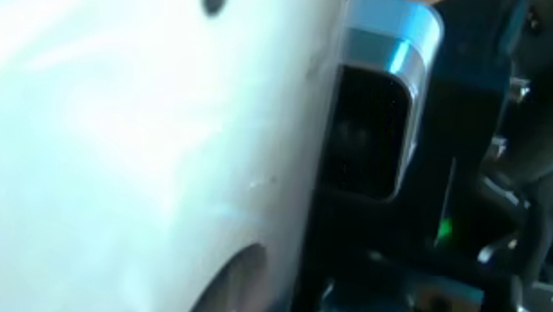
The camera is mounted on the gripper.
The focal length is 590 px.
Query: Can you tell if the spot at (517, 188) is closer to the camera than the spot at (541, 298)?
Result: Yes
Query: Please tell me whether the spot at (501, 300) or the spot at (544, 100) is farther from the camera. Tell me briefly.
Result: The spot at (544, 100) is farther.
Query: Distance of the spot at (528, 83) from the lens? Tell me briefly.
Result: The camera is 188 mm from the spot at (528, 83).
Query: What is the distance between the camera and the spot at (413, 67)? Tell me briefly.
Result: Close to 119 mm.
